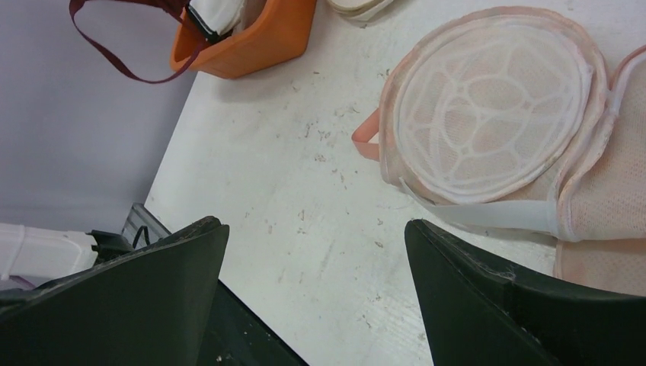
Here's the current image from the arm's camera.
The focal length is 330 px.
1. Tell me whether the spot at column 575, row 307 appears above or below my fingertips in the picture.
The spot at column 575, row 307 appears below the fingertips in the picture.
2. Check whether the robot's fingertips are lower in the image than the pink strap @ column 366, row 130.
Yes.
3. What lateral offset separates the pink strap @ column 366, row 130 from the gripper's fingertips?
Best guess: 5.6 cm right.
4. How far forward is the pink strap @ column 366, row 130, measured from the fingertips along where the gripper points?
20.8 cm in the pointing direction.
